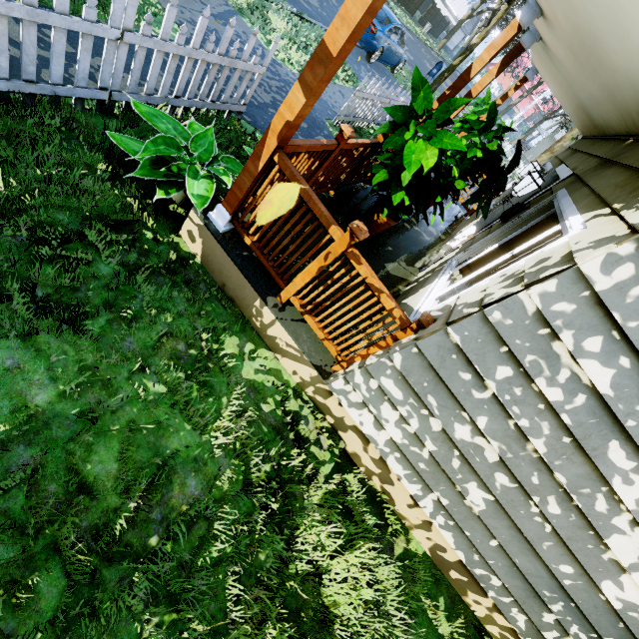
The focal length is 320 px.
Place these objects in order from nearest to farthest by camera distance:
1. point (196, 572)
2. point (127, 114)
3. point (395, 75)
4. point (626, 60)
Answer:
point (196, 572), point (626, 60), point (127, 114), point (395, 75)

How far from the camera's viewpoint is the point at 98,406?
2100 millimetres

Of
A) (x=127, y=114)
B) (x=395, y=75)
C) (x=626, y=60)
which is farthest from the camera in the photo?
(x=395, y=75)

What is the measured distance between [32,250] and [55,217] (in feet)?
1.13

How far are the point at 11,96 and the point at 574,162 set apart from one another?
6.53m

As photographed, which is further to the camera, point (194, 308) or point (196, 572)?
point (194, 308)

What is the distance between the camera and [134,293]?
2588mm

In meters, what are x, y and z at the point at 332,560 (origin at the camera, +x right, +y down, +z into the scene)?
(0.11, 1.99, 2.64)

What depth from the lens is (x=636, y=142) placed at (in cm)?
308

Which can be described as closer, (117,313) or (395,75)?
(117,313)

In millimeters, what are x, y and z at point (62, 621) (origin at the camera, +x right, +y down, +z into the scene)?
(-1293, 1520, 1607)

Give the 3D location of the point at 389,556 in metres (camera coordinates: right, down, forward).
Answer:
(0.60, 2.04, 2.74)

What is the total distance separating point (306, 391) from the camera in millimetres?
3154

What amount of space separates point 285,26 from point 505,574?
10.9m

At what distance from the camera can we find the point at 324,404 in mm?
3092

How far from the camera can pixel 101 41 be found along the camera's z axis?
3.74 meters

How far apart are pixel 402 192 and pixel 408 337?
2168 mm

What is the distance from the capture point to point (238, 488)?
2.40 m

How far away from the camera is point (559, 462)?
210cm

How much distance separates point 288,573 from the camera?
235cm

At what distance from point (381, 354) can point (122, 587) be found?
2135mm

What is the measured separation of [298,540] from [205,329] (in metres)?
1.84
